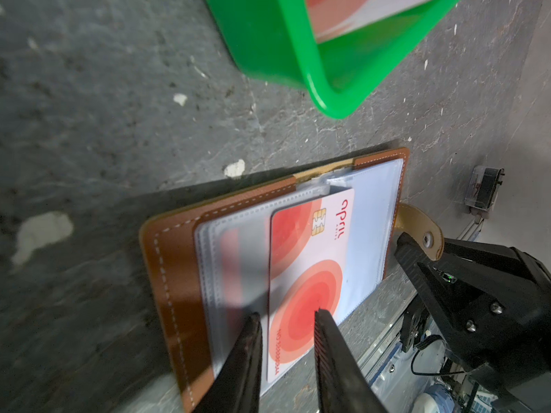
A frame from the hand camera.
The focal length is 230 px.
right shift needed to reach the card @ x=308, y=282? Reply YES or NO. YES
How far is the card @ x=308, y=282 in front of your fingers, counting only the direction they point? around 2.2 centimetres
